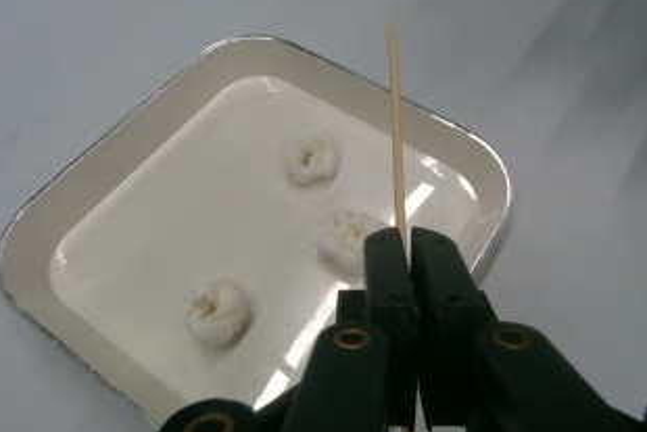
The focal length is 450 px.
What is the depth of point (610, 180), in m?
0.20
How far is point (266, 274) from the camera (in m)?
0.17
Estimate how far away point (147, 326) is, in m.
0.16
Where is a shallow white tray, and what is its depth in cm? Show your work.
Position in the image: (176, 211)
Endpoints: (97, 370), (342, 69)
Apparent span = sqrt((342 - 97)^2 + (370 - 69)^2) = 388 px
True span: about 15.0 cm
Distance from the camera = focal length * true span / apparent span = 450 * 15.0 / 388 = 17.4 cm
